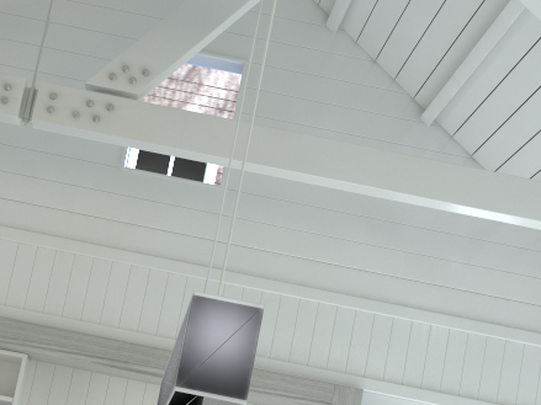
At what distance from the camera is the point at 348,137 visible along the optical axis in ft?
26.8

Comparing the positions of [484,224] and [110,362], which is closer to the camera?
[110,362]

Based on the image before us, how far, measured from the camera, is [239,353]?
295 centimetres

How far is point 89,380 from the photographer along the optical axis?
7.75 meters

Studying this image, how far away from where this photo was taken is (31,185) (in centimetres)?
773

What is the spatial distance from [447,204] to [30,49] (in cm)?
371

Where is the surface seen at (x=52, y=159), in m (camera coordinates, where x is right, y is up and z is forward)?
(-1.57, 0.32, 7.81)

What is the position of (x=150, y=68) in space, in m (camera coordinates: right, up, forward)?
(-0.61, 0.68, 5.64)

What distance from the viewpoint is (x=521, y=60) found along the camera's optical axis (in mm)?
6989

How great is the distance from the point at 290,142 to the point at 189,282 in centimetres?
234

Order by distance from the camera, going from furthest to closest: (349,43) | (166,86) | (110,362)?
1. (166,86)
2. (349,43)
3. (110,362)

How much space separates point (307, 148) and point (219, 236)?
90.9 inches

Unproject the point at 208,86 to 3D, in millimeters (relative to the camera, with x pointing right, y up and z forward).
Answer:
(-668, 1223, 11856)

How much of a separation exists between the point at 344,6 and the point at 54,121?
3.10 metres

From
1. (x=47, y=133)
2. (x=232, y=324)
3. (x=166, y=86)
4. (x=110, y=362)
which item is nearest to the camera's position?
(x=232, y=324)

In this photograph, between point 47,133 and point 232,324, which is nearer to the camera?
point 232,324

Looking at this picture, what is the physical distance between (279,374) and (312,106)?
2016 mm

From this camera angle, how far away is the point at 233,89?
11.9 meters

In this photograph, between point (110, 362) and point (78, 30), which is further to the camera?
point (78, 30)

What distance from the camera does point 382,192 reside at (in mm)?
5671

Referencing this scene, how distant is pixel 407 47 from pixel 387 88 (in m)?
0.49

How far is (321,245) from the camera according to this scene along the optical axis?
26.0 feet

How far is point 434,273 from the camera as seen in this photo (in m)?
7.97
